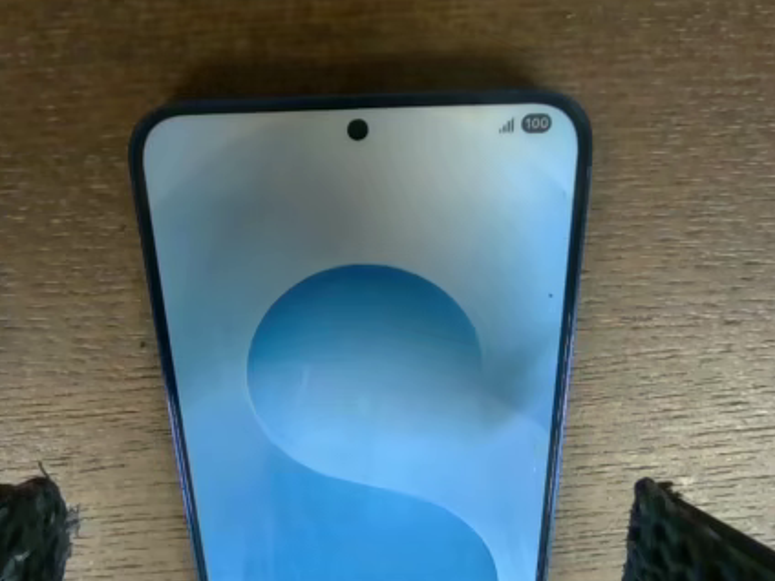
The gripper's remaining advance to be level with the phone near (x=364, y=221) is 0.027 m.
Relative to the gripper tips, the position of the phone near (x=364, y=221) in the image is higher.
